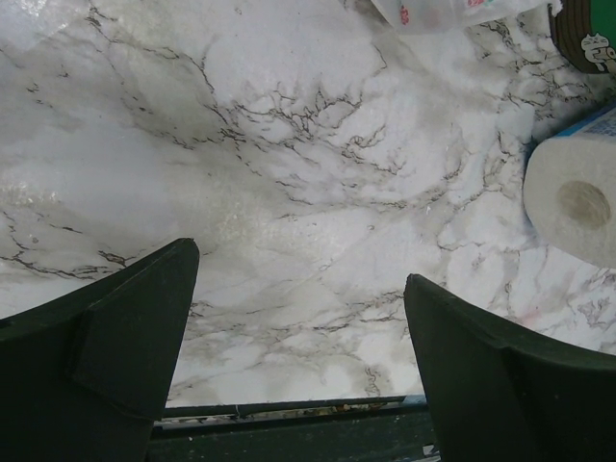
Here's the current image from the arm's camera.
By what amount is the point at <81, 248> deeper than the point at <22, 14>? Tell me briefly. Estimated 39 mm.
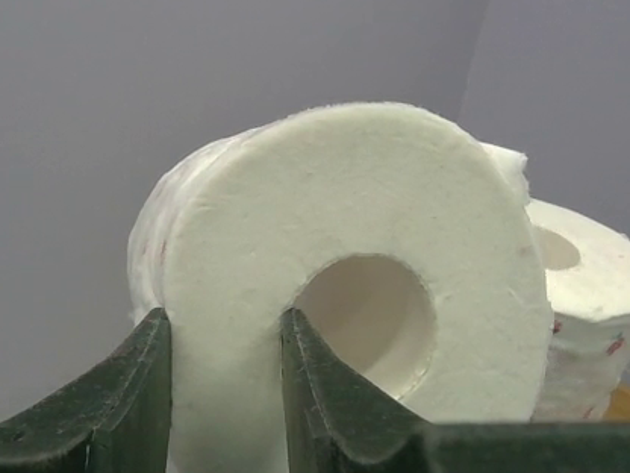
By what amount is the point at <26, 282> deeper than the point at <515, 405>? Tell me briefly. Estimated 339 mm.
